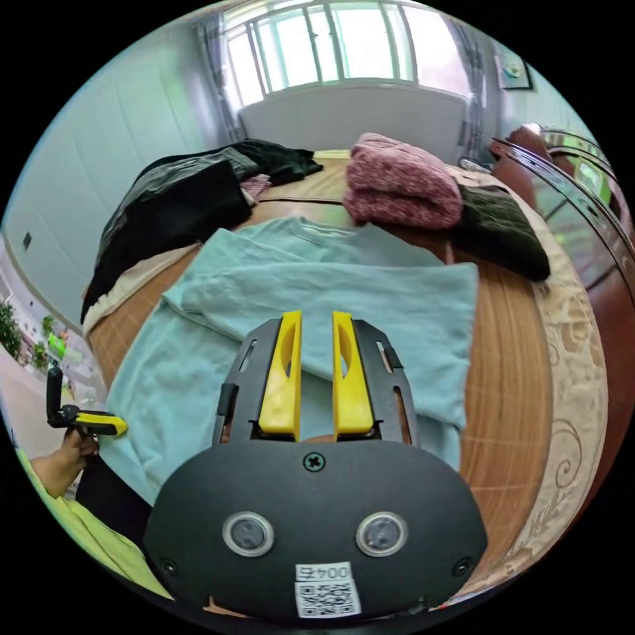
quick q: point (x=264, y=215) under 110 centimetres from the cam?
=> Yes.
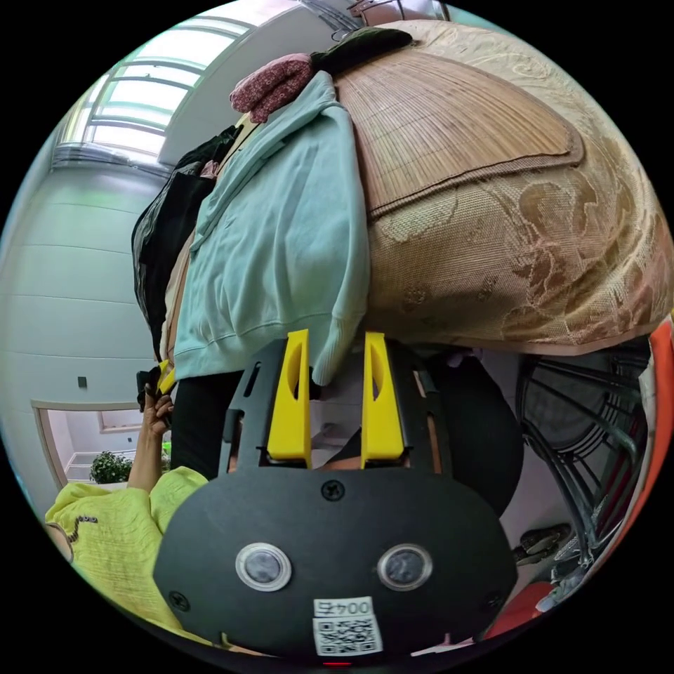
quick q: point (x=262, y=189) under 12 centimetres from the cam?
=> No.
